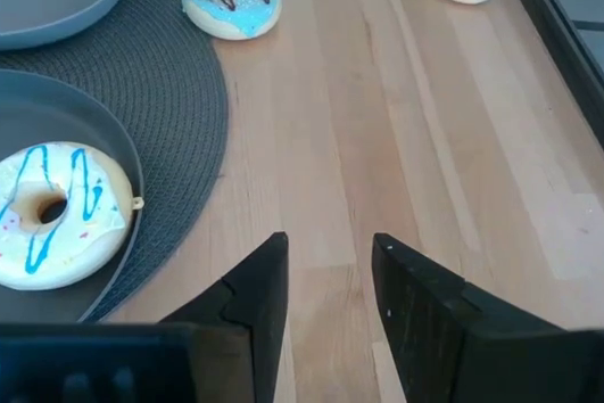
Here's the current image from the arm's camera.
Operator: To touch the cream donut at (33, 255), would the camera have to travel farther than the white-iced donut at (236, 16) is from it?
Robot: no
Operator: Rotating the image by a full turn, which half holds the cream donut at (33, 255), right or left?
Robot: left
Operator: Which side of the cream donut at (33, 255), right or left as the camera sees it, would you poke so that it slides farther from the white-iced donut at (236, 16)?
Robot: right
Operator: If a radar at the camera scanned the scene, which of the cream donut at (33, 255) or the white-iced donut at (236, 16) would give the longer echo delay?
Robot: the white-iced donut
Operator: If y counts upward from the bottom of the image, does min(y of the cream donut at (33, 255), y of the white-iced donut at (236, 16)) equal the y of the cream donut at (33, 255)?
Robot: yes
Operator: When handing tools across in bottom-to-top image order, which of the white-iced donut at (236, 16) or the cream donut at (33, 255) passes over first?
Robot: the cream donut
